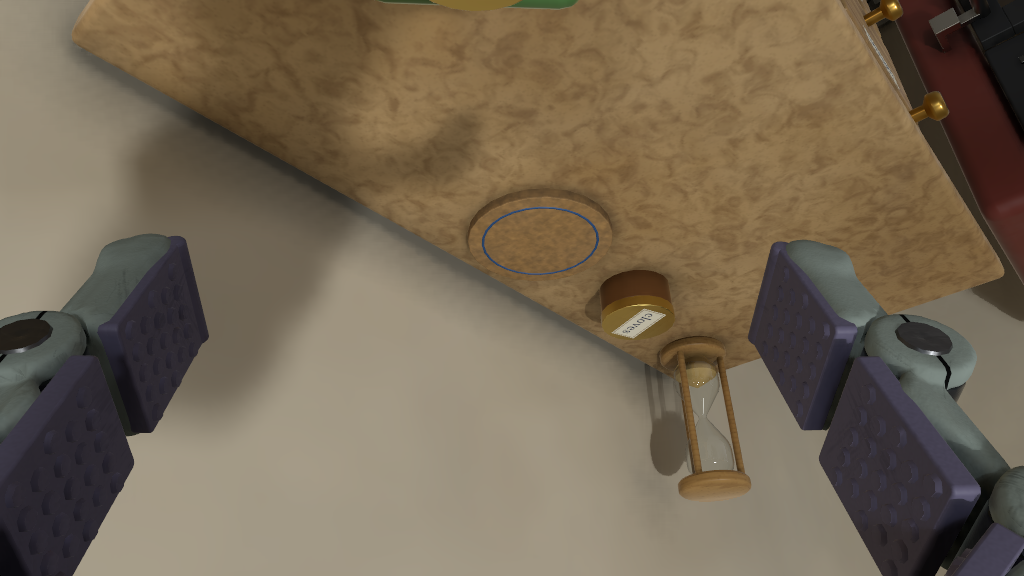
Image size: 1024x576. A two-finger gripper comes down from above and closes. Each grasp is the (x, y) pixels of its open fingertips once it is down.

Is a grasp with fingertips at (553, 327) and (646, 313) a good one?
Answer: No

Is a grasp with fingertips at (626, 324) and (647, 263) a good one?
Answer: Yes

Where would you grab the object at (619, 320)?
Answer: [[584, 301], [685, 289]]

